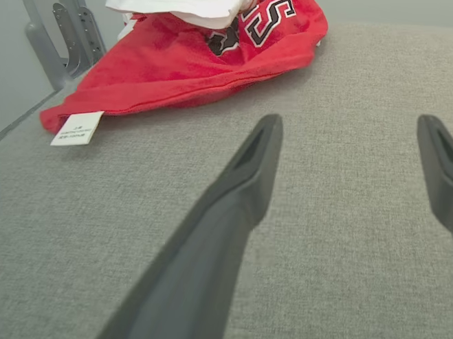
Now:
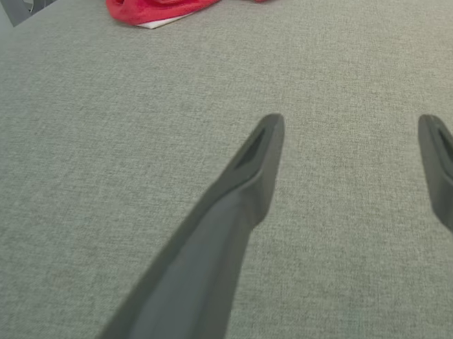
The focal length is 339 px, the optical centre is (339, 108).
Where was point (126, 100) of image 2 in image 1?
[160, 175]
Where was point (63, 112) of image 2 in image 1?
[101, 190]
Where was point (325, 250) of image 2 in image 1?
[360, 336]
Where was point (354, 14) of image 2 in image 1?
[375, 70]
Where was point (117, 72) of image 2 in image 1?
[151, 145]
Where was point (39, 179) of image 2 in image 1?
[79, 263]
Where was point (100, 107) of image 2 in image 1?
[135, 183]
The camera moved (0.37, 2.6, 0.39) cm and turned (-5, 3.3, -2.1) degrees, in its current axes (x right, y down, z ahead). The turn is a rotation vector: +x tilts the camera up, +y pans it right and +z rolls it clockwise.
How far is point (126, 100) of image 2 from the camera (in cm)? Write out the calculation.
In image 1: (160, 175)
Lens distortion: small
Corrected for the turn = (160, 175) rotated by (5, -3.3, 2.1) degrees = (135, 139)
Parallax in y = 139 - 100 = 39 px
Pixels from centre = 139 - 108 = 31 px
Depth = (focal length · move down - pixels from centre · move ahead) / parallax = (339 · 2.6 - 31 · 0.39) / 39 = (881.4 - 12.09) / 39 = 869.31 / 39 = 22.3 cm
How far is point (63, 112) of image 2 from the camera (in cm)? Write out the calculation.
In image 1: (101, 190)
Lens distortion: too large to triangulate
Depth by eye ≈ 20.3 cm
